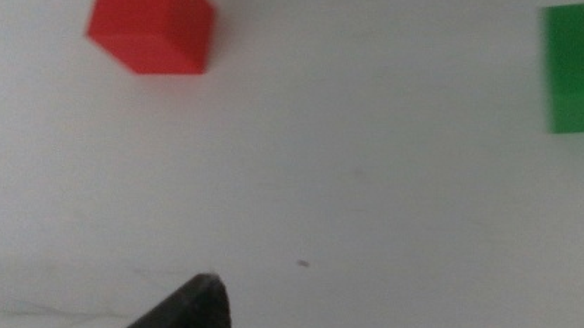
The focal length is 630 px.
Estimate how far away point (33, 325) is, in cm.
36.9
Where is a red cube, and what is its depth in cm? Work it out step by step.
Position in the image: (152, 16)
Edge pixels: (92, 18), (213, 18)
Apparent span = 213 - 92 = 121 px
True span ~ 7.3 cm
Depth = focal length * true span / apparent span = 630 * 7.3 / 121 = 38.0 cm
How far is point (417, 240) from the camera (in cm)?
34.1
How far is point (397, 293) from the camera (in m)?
0.333
